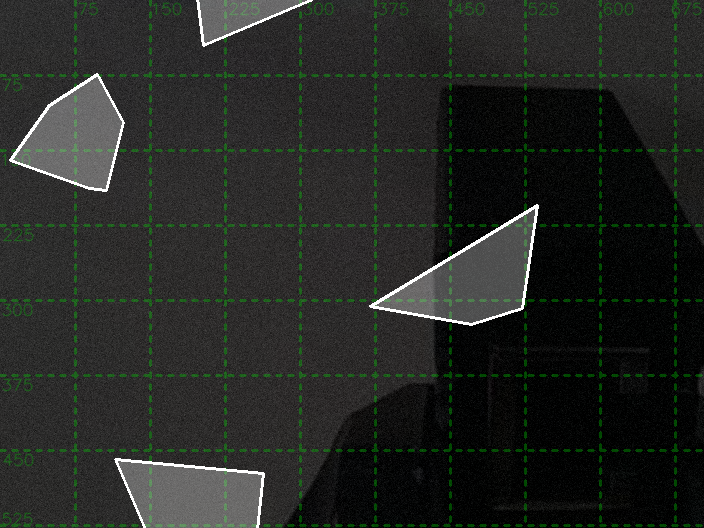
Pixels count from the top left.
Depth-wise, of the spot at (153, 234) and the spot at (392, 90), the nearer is the spot at (153, 234).
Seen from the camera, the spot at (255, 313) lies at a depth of twenty-four centimetres.
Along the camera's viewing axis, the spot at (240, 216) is twenty-seven centimetres out.
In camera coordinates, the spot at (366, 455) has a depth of eight centimetres.
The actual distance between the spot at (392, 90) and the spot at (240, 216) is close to eight centimetres.
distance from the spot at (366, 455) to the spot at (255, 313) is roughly seventeen centimetres
